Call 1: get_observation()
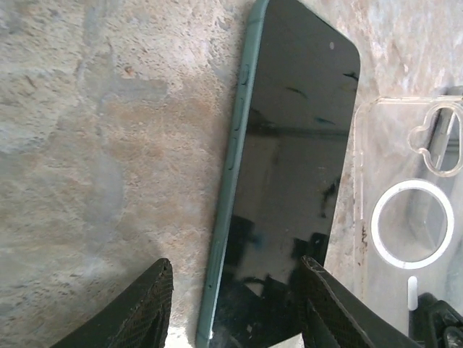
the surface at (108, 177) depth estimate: 82 millimeters
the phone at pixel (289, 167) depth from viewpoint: 118 millimeters
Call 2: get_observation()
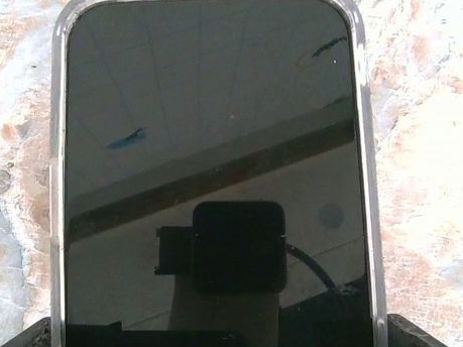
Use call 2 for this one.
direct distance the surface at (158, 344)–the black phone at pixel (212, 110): 57 millimeters
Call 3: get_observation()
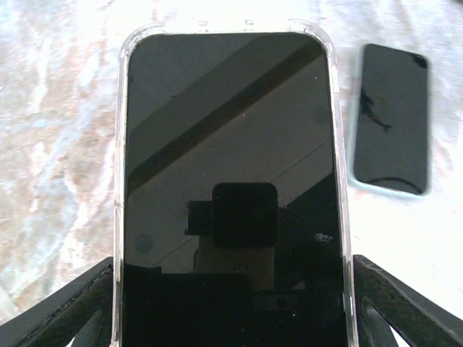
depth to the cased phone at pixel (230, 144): 95 millimeters
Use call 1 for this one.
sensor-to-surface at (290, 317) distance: 136 millimeters
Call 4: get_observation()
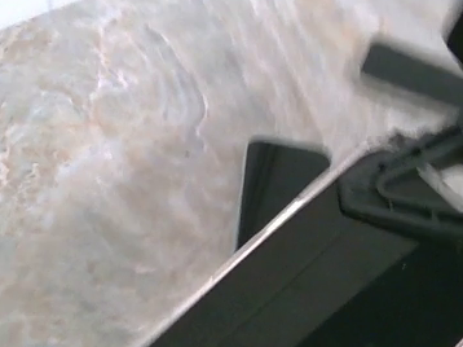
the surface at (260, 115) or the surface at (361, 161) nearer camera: the surface at (361, 161)
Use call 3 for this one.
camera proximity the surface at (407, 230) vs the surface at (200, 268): the surface at (200, 268)
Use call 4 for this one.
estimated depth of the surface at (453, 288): 168 millimeters
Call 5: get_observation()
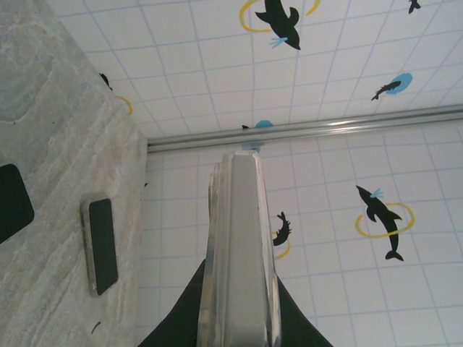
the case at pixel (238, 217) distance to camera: 77 millimeters
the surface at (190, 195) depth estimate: 733 millimeters
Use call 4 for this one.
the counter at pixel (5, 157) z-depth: 393 millimeters
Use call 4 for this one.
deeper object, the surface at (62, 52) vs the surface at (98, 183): the surface at (62, 52)
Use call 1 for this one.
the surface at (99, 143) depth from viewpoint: 79 millimeters
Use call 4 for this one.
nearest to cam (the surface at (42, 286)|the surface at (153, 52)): the surface at (42, 286)
